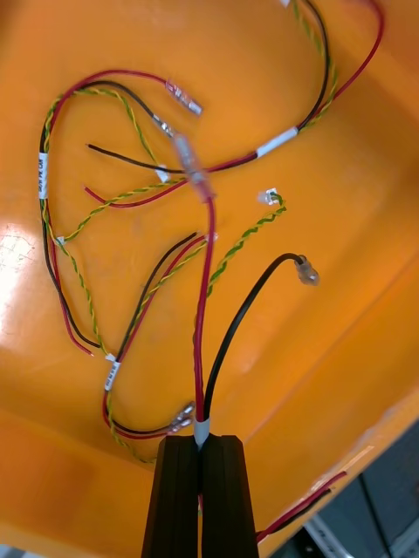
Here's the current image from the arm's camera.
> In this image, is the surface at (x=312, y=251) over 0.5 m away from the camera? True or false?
False.
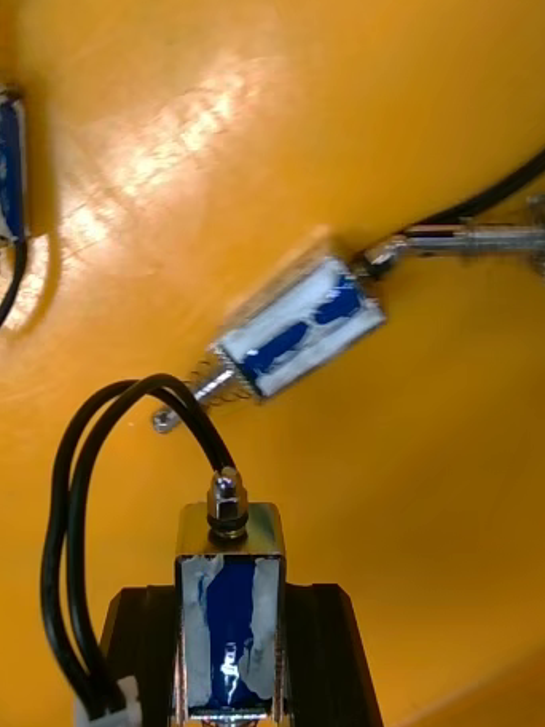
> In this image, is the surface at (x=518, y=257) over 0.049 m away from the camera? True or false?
True.
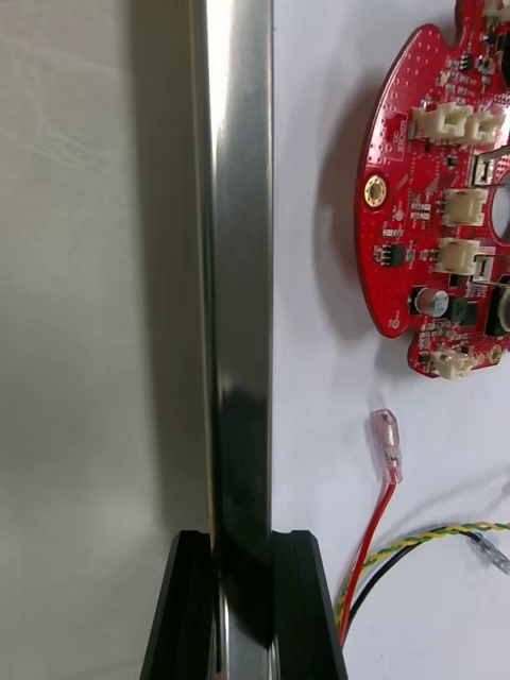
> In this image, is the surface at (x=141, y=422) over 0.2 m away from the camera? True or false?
False.
